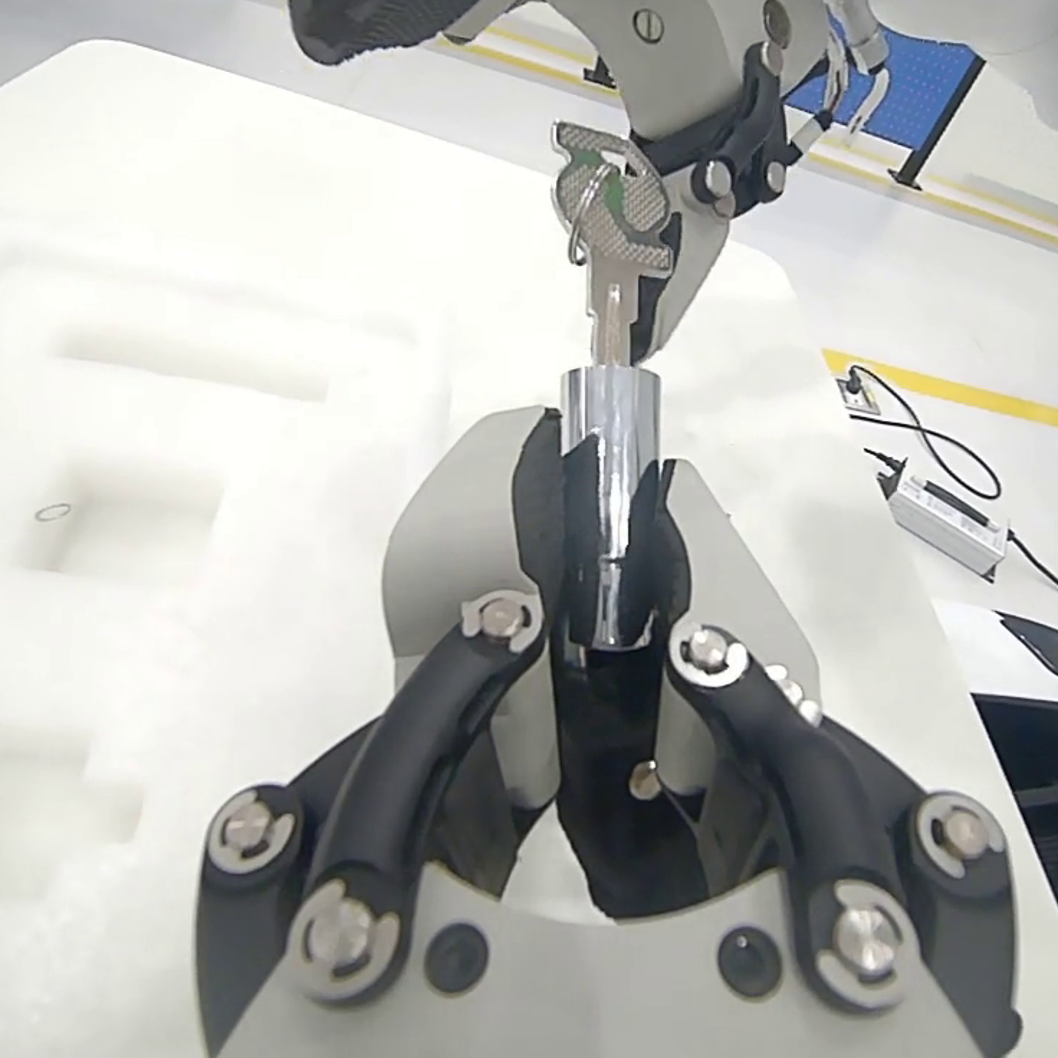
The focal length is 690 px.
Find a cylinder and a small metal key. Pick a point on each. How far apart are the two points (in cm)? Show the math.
Cylinder: pixel (607, 407), depth ≈ 12.3 cm
Small metal key: pixel (613, 207), depth ≈ 13.0 cm
Offset in the image plane ≈ 3.9 cm
Depth offset = 13.0 − 12.3 = 0.7 cm
Straight-line distance = √(offset in the image plane² + depth offset²) = √(3.9² + 0.7²) = 4.0 cm
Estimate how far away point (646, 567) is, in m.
0.117
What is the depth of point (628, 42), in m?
0.170
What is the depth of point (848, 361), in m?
1.828
